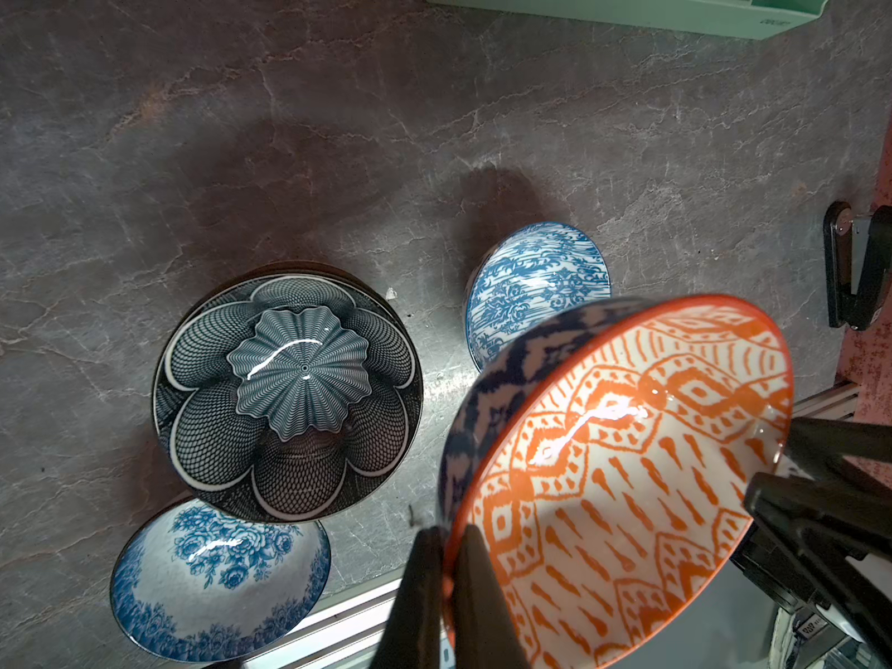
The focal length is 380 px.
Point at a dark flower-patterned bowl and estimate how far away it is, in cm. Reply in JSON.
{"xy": [286, 393], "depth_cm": 21.1}
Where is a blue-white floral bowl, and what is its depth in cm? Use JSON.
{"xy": [216, 581], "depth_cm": 26.6}
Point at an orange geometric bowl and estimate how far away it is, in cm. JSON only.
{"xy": [621, 421], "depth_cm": 14.9}
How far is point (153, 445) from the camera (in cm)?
24.9
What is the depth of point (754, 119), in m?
0.362
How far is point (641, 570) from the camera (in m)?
0.138
